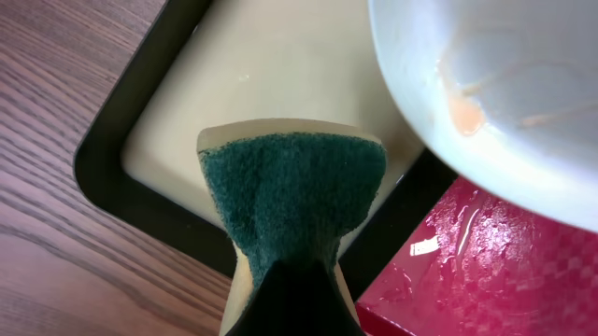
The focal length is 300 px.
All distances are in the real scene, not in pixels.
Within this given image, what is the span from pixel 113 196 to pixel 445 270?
251 mm

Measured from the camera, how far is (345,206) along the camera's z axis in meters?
0.091

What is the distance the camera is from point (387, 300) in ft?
0.827

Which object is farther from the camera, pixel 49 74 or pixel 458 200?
pixel 458 200

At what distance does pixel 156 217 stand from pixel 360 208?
140mm

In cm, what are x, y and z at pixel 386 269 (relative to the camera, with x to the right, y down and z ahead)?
(7.0, 8.1, 24.4)

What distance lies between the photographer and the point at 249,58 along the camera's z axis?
0.621 ft

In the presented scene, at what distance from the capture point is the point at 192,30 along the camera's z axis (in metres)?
0.180

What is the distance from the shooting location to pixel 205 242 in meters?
0.193

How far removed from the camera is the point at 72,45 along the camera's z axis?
6.96 inches

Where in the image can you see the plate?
(505, 84)

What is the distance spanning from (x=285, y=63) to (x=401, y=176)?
11.4cm

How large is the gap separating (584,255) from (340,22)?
0.291 meters

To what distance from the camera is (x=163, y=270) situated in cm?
22.1

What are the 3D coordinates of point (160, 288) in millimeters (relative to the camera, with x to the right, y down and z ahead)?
(-103, 89, 224)

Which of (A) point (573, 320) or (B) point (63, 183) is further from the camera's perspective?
(A) point (573, 320)

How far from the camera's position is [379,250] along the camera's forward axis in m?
0.204

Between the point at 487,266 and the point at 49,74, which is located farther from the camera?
the point at 487,266
